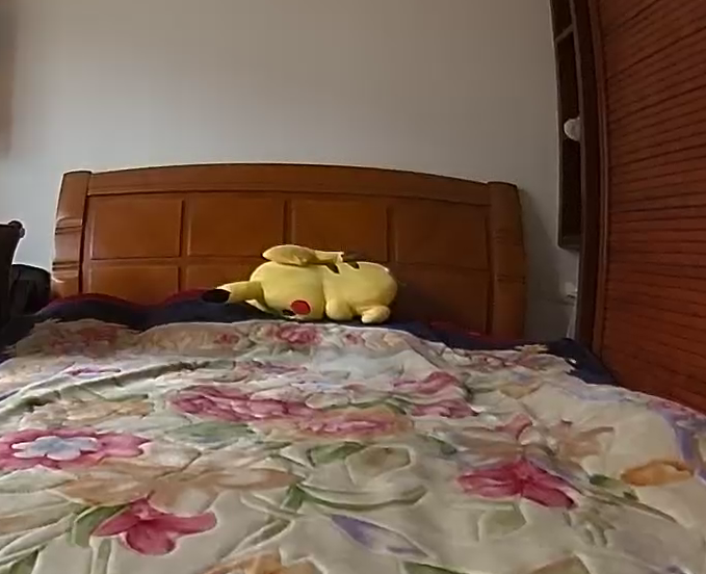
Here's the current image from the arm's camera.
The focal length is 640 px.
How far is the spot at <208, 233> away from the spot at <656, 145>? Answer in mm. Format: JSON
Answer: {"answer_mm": 1255}
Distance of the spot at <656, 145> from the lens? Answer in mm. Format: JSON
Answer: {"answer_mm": 1350}
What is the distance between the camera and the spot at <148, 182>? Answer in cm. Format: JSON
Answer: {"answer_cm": 191.8}
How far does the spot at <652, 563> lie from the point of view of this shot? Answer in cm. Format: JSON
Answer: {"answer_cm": 46.8}
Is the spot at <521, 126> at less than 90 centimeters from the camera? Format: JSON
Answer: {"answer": false}
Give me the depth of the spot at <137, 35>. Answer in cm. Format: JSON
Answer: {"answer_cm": 197.2}
